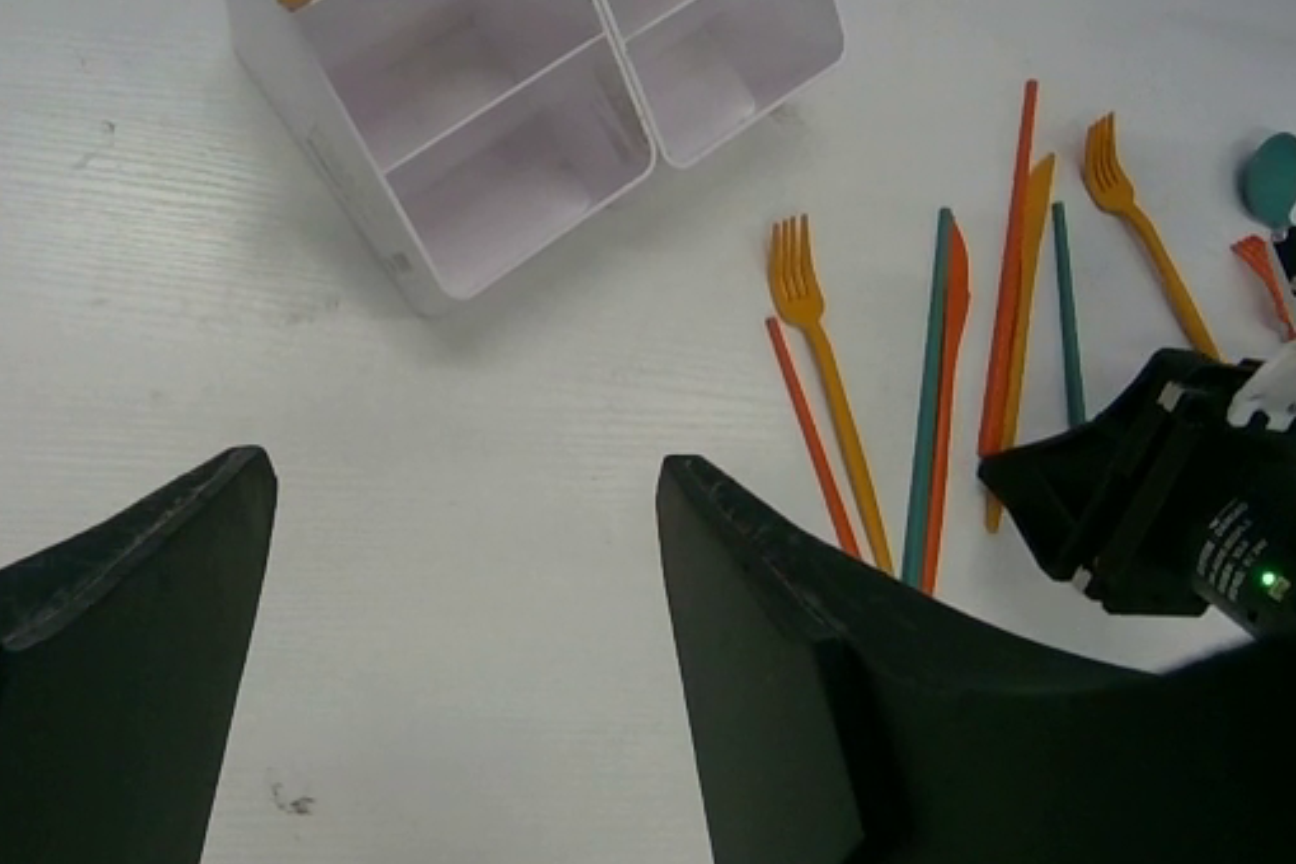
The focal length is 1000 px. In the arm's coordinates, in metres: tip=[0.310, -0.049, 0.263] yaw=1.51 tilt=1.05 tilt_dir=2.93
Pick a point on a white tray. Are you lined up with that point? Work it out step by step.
White tray: pixel (512, 153)
Spot straight below the gripper: (324, 489)
Error right in the picture: about 0.071 m
Error up in the picture: about 0.137 m
Picture right, in the arm's axes = (cos(yaw), sin(yaw)) = (cos(1.51), sin(1.51)) = (0.061, 0.998)
Picture up, in the arm's axes = (-sin(yaw), cos(yaw)) = (-0.998, 0.061)
Move = error right * picture right + error up * picture up = 0.071 * (0.061, 0.998) + 0.137 * (-0.998, 0.061) = (-0.132, 0.079) m
Goal = tip + move = (0.310, -0.049) + (-0.132, 0.079) = (0.178, 0.030) m
Distance to move = sqrt((-0.132)^2 + 0.079^2) = 0.154 m
Lined up (within 0.02 m)? 0.154 >= 0.02, so no
